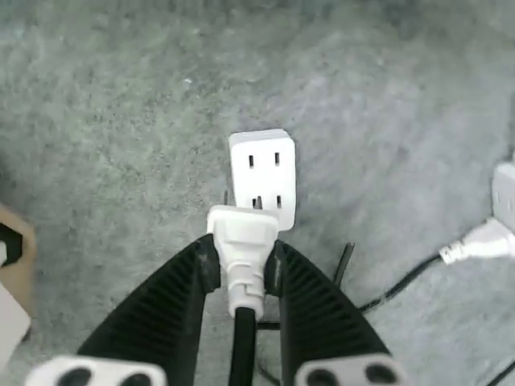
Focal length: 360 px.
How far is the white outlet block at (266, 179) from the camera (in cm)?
17.1
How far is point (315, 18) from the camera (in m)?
0.167
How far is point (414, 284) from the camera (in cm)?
23.4
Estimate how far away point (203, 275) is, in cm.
11.7
